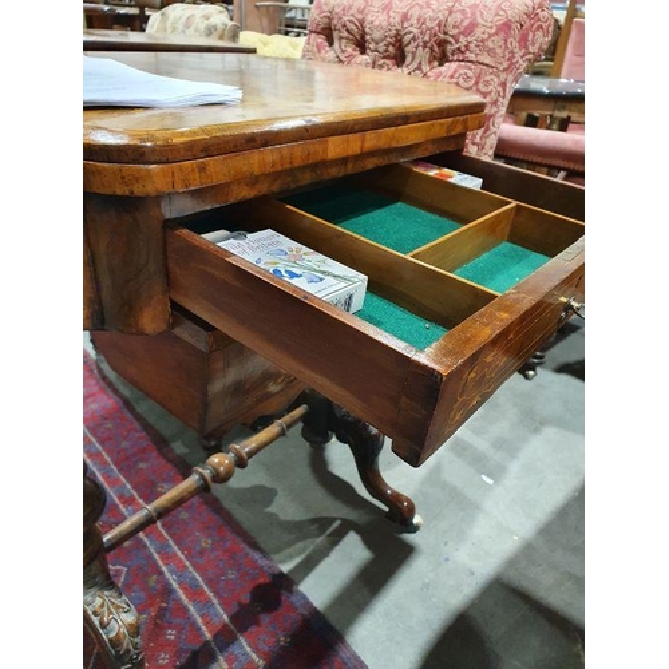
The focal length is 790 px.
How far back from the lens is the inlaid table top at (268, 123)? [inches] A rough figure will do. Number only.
37
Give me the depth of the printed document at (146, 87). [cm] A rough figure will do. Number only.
101
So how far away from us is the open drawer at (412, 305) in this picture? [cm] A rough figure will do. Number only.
96
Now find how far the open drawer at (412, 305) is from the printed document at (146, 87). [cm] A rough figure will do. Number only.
44
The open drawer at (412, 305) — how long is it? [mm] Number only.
462
